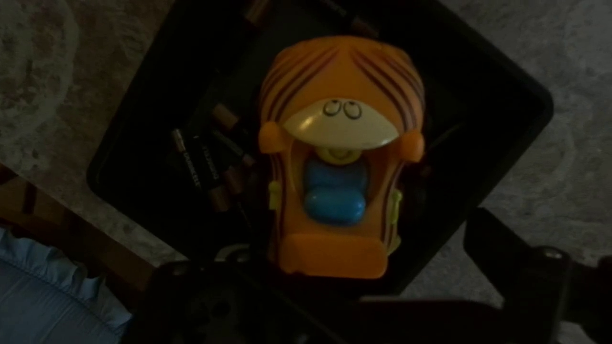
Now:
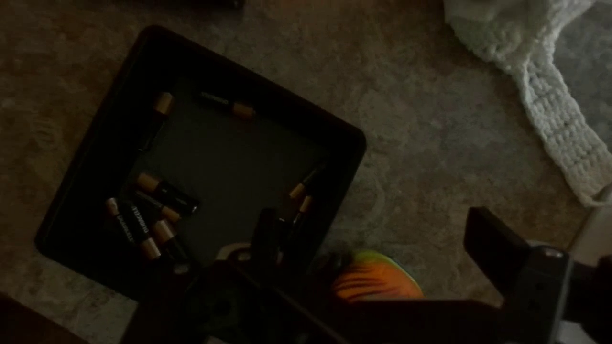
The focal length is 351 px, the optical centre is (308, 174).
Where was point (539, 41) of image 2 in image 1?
out of view
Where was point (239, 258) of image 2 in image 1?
on the gripper
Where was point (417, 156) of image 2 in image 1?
out of view
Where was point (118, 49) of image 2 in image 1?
out of view
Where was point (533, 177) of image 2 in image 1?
out of view
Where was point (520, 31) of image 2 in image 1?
out of view
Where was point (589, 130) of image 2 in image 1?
out of view
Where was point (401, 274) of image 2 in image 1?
hidden
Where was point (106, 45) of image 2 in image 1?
out of view
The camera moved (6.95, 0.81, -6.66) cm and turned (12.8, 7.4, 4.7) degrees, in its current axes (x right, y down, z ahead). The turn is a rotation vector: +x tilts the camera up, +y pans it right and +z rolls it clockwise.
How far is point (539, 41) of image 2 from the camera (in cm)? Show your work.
Same point in image 1: out of view, so can't triangulate
Depth by eye ≈ 27.3 cm
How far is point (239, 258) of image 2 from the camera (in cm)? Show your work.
Same point in image 1: it moves with the camera, so can't triangulate
Depth by eye ≈ 11.4 cm
